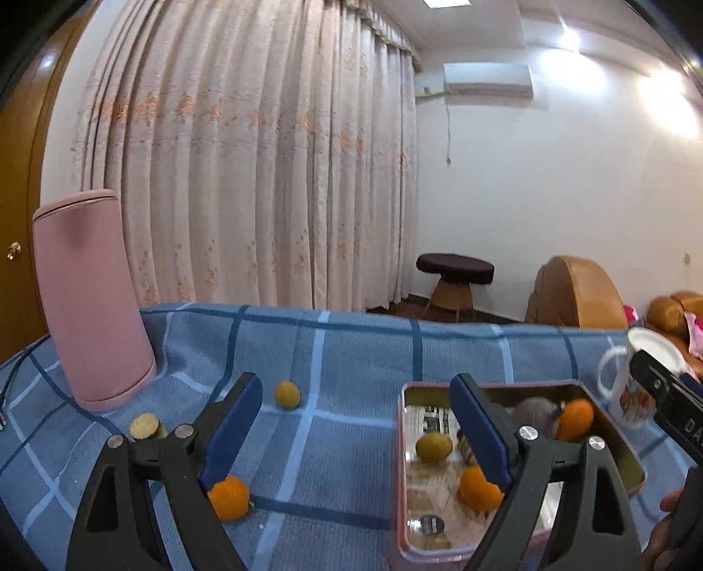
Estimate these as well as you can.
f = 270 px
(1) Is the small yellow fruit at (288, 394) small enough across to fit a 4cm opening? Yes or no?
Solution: yes
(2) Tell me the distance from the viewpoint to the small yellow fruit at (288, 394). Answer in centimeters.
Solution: 24.4cm
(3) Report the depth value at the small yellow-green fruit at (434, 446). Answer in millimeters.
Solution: 181mm
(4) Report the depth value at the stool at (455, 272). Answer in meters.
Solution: 1.843m
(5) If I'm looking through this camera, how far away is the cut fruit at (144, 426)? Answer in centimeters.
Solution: 15.8cm
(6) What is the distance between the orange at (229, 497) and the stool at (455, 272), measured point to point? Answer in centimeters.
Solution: 192.9cm
